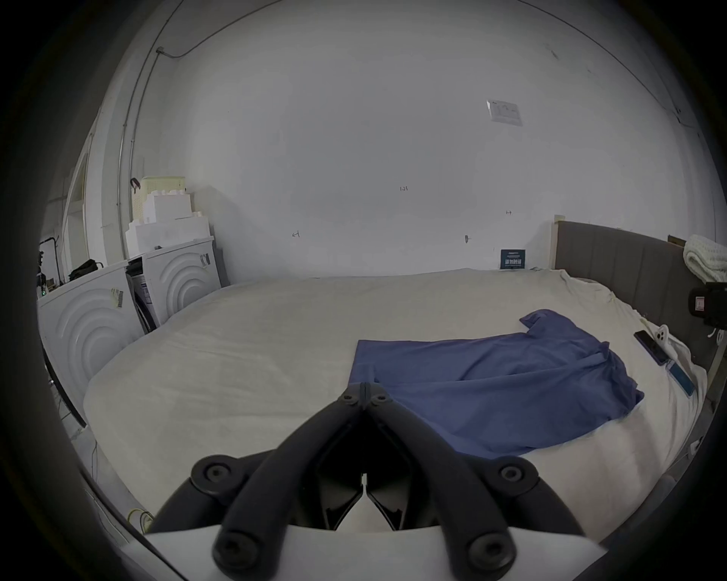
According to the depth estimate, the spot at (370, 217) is 112.9 cm from the camera.
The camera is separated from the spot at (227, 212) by 122.8 cm.
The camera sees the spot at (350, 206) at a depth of 112.3 cm.
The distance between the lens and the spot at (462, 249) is 111.1 cm.
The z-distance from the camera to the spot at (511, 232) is 102.8 cm.
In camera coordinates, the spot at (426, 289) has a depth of 85.9 cm.
